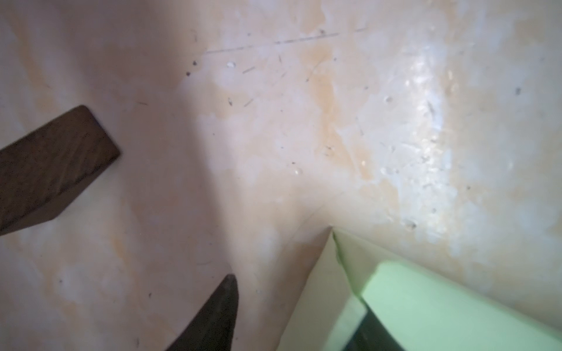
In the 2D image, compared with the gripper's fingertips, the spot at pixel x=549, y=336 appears lower.
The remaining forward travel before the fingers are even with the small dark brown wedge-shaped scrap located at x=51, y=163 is 26 mm.
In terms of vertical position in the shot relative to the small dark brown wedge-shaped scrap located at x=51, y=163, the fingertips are further down.
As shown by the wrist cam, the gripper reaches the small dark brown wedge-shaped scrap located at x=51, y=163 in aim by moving up.
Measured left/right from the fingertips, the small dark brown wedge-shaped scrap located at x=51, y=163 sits 109 mm left.
